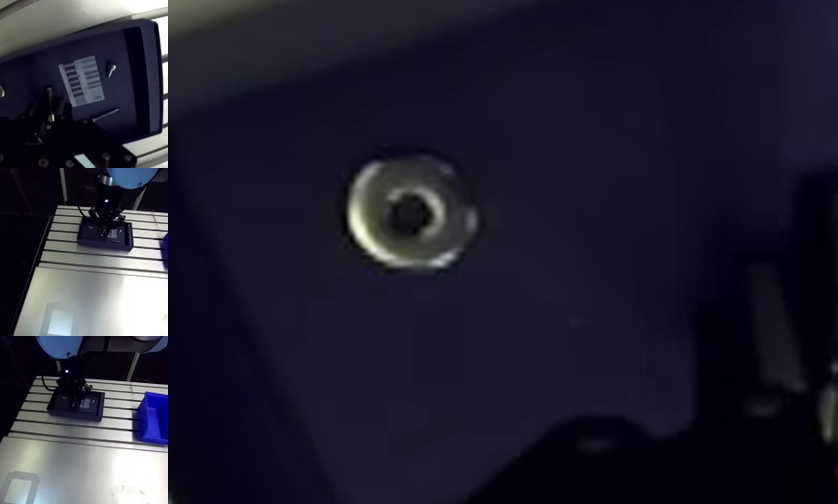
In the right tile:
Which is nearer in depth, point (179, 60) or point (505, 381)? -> point (179, 60)
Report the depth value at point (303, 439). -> 195 millimetres
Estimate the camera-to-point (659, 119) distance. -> 166 millimetres
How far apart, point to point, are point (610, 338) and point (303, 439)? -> 51 millimetres
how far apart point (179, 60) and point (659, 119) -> 64 millimetres
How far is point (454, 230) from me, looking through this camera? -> 175 millimetres
